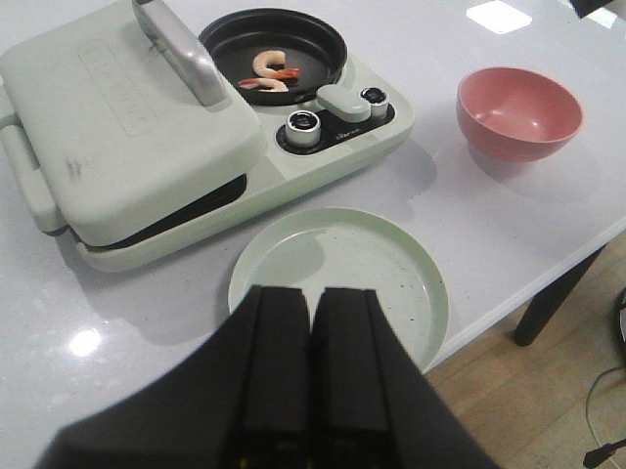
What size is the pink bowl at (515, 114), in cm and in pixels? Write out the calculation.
Physical size: about 13.2 cm
Edge pixels: (457, 114), (582, 114)
Size in the image = 582 - 457 = 125 px
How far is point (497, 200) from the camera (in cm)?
50.8
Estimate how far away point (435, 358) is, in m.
0.372
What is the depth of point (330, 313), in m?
0.103
